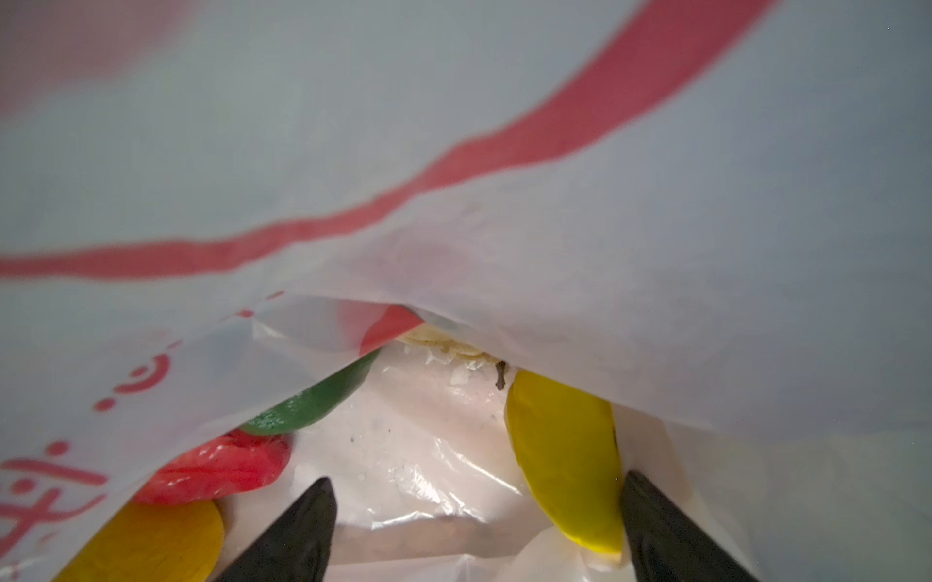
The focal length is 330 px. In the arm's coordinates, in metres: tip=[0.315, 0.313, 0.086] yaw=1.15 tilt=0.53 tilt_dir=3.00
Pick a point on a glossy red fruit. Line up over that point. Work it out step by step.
Glossy red fruit: at (227, 468)
Spot straight below the gripper: (492, 416)
Error right in the image ≈ -0.117 m
Error up in the image ≈ -0.017 m
Image right, in the arm's axes = (cos(yaw), sin(yaw)) = (cos(1.15), sin(1.15)) = (0.408, 0.913)
Image up, in the arm's axes = (-sin(yaw), cos(yaw)) = (-0.913, 0.408)
Move = error right * image right + error up * image up = -0.117 * (0.408, 0.913) + (-0.017) * (-0.913, 0.408) = (-0.032, -0.114) m
Target = tip + move = (0.315, 0.313) + (-0.032, -0.114) = (0.283, 0.199) m
Distance to move = sqrt((-0.032)^2 + (-0.114)^2) = 0.118 m
Lined up already (within 0.02 m)? 0.118 >= 0.02, so no
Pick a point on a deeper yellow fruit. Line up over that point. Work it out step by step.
Deeper yellow fruit: at (151, 544)
Spot straight below the gripper: (492, 416)
Error right in the image ≈ -0.145 m
Error up in the image ≈ -0.045 m
Image right, in the arm's axes = (cos(yaw), sin(yaw)) = (cos(1.15), sin(1.15)) = (0.408, 0.913)
Image up, in the arm's axes = (-sin(yaw), cos(yaw)) = (-0.913, 0.408)
Move = error right * image right + error up * image up = -0.145 * (0.408, 0.913) + (-0.045) * (-0.913, 0.408) = (-0.018, -0.151) m
Target = tip + move = (0.315, 0.313) + (-0.018, -0.151) = (0.297, 0.162) m
Distance to move = sqrt((-0.018)^2 + (-0.151)^2) = 0.152 m
Lined up already (within 0.02 m)? 0.152 >= 0.02, so no
